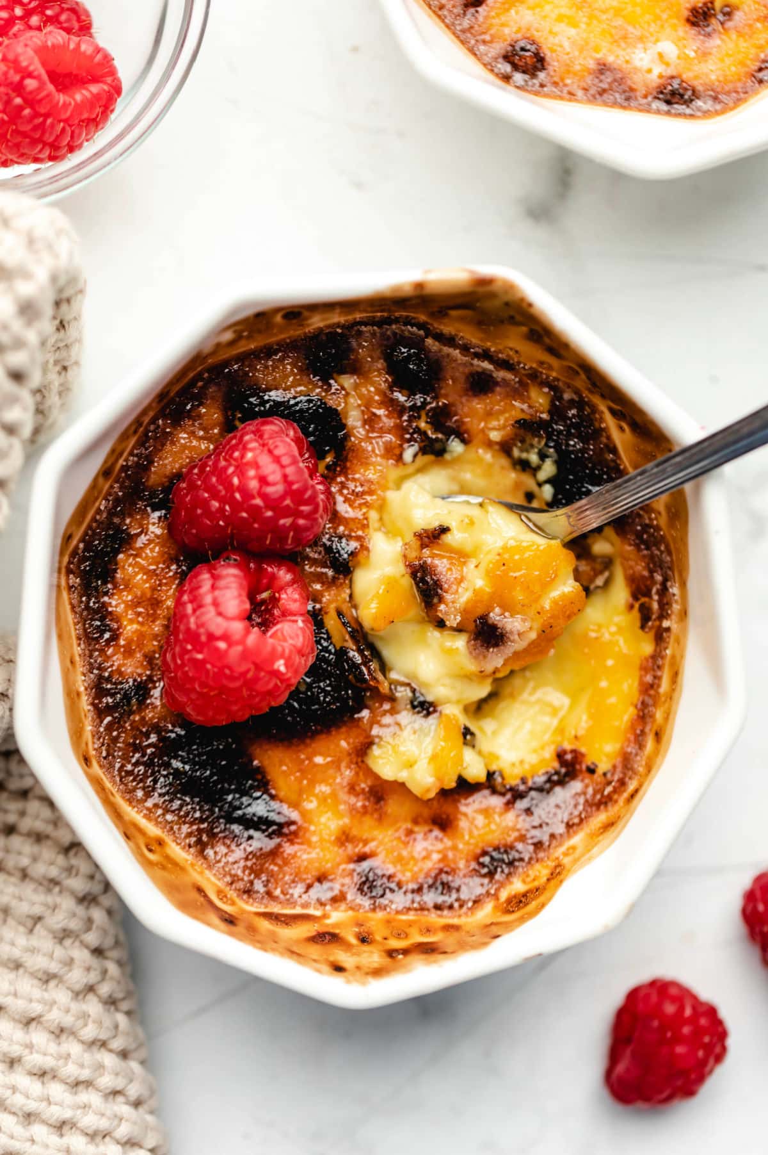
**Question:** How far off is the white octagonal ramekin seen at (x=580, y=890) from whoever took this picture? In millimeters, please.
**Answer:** 287 mm

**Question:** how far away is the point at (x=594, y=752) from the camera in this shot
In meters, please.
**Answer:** 0.294 m

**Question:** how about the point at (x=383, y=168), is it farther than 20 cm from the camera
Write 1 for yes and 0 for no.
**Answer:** 1

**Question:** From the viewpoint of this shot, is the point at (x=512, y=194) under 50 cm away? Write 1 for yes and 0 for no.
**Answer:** 1

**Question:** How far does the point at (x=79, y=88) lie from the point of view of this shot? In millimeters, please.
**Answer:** 289 mm

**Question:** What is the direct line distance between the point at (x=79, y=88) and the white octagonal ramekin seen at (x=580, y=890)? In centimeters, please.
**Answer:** 14.1 cm

